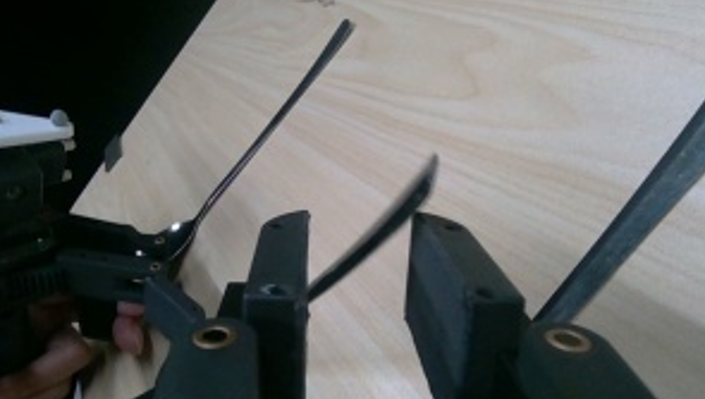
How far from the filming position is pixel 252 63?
1.107 ft

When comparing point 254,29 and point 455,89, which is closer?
point 455,89

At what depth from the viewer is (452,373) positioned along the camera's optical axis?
0.077m

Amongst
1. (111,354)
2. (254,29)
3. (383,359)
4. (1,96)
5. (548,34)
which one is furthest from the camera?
(1,96)

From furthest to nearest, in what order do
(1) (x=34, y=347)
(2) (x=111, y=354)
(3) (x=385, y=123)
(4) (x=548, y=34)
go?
(2) (x=111, y=354)
(1) (x=34, y=347)
(3) (x=385, y=123)
(4) (x=548, y=34)

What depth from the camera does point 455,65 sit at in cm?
20.4

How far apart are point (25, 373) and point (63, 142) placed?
115 millimetres

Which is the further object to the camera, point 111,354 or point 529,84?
point 111,354

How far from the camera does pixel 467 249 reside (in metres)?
0.086

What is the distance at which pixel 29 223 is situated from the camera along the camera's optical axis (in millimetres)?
221

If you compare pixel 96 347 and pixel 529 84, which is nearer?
pixel 529 84

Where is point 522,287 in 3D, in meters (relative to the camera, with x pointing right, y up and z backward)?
(0.045, -0.024, -0.142)

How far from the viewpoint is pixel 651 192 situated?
0.435ft

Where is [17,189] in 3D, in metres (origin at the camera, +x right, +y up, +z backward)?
(-0.141, 0.004, -0.207)

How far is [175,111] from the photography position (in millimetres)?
393

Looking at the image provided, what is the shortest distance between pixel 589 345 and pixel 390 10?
0.217 metres

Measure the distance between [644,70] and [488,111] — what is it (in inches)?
1.82

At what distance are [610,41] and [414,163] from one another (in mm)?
71

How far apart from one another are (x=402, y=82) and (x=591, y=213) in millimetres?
104

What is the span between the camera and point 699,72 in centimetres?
14.0

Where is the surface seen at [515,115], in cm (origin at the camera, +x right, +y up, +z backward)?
(5.2, 2.7, -17.3)

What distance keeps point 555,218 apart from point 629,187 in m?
0.019

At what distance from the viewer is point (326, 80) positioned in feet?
0.864
